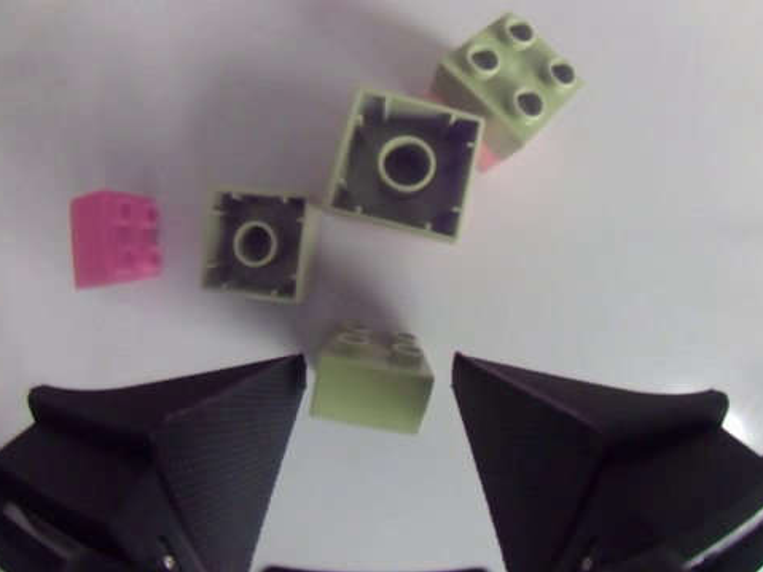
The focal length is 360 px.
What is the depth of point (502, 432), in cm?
7.9
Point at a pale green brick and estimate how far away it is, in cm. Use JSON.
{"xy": [371, 381], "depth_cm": 9.3}
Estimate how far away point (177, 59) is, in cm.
11.6
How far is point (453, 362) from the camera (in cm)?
11.7
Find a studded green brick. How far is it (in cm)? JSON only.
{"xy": [510, 80], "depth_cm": 8.2}
